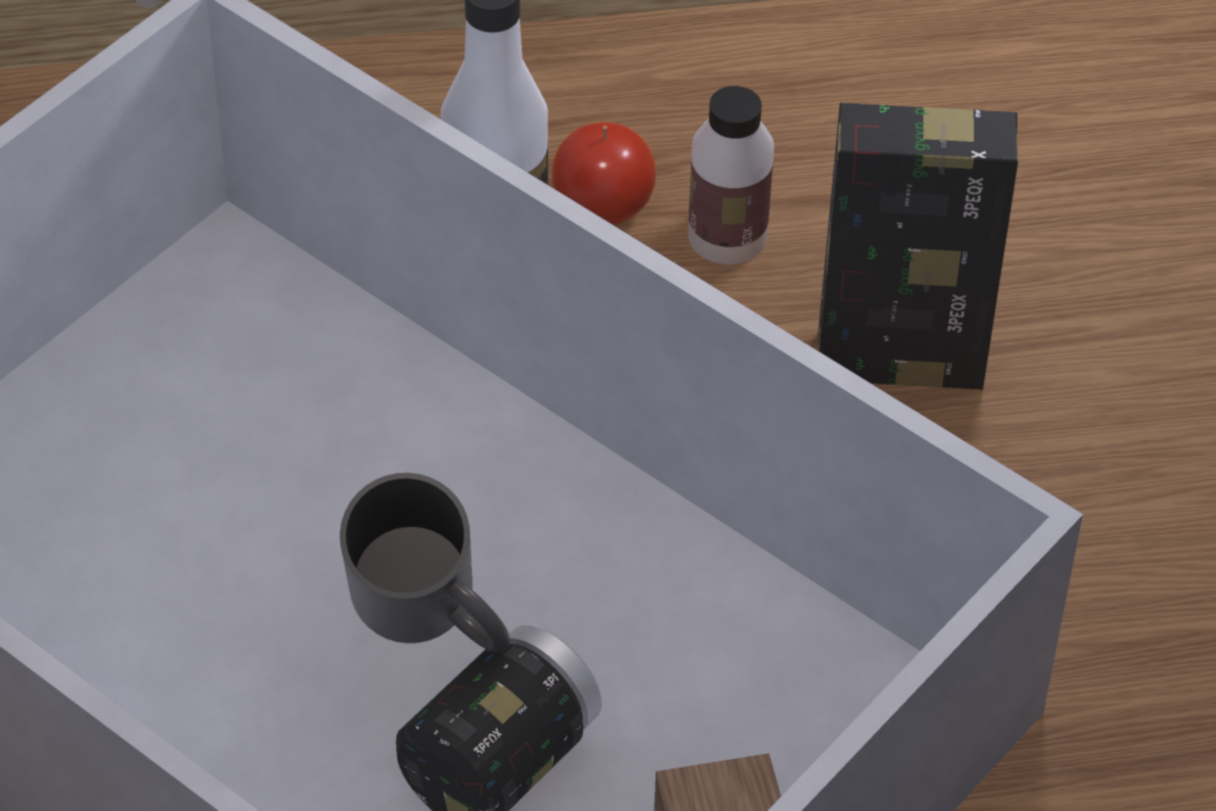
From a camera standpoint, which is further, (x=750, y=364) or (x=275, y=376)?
(x=275, y=376)

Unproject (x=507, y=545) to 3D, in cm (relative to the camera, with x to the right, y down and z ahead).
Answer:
(-5.5, 7.7, 184.7)

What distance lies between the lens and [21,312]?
6.237ft

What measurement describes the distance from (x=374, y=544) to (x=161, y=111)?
0.309 metres

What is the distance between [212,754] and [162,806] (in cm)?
17.7

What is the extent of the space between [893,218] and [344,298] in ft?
1.120

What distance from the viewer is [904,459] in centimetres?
170.6

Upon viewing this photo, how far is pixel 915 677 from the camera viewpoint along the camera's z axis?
1.589 meters

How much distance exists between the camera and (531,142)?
73.26 inches

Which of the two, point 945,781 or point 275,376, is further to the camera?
point 275,376

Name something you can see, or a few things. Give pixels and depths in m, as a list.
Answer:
- mug (411, 556): 1.765 m
- bottle (731, 179): 1.934 m

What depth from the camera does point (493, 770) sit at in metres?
1.683

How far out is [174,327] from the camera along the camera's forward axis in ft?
6.388

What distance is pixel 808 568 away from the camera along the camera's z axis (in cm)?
182.9

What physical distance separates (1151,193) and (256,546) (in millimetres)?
592

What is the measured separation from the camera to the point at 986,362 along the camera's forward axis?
1.910m

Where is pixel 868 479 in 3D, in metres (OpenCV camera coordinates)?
(0.135, 0.038, 1.738)

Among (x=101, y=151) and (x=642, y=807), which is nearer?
(x=642, y=807)
